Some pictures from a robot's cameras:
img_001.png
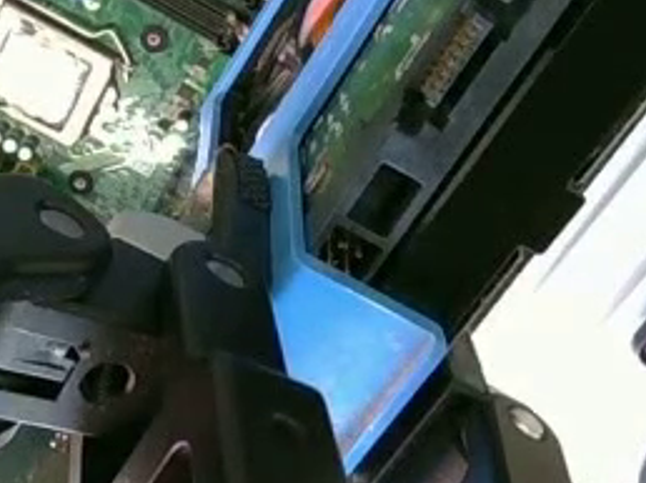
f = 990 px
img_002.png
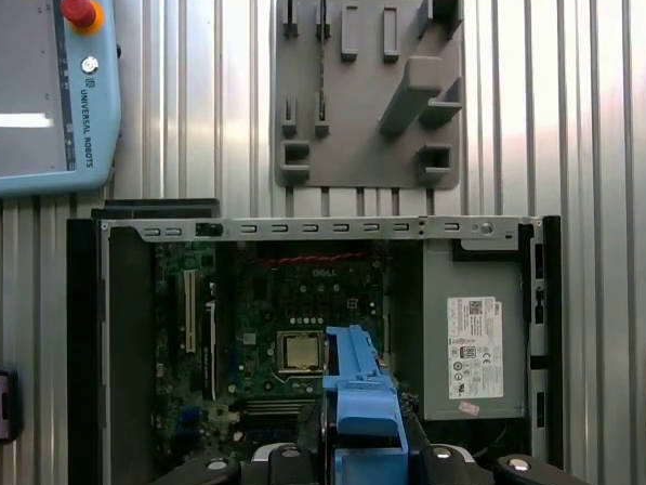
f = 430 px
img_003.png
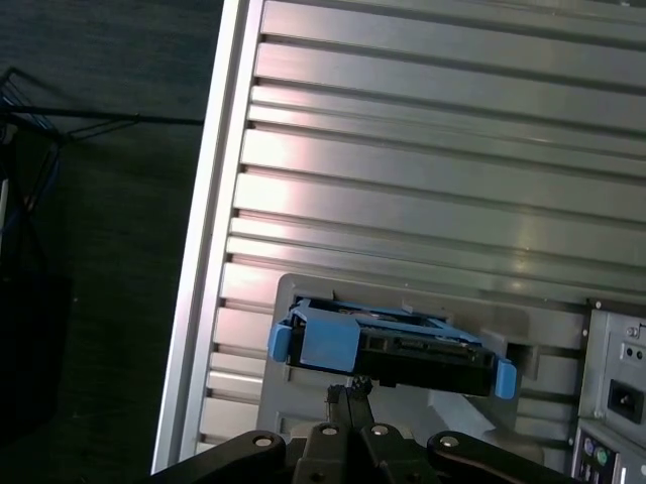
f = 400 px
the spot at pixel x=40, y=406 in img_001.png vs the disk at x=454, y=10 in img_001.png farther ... the disk at x=454, y=10 in img_001.png
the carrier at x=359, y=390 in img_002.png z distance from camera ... 141 mm
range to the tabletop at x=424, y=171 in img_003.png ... 351 mm
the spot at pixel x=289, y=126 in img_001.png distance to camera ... 167 mm
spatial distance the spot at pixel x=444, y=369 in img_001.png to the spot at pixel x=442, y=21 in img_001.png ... 46 mm
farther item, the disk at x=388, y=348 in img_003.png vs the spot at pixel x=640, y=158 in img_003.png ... the spot at pixel x=640, y=158 in img_003.png
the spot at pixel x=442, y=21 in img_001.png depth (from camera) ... 128 mm
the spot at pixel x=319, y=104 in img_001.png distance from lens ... 163 mm
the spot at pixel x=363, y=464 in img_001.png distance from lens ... 137 mm
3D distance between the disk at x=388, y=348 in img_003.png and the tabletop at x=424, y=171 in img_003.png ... 203 mm
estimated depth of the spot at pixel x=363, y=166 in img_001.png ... 135 mm
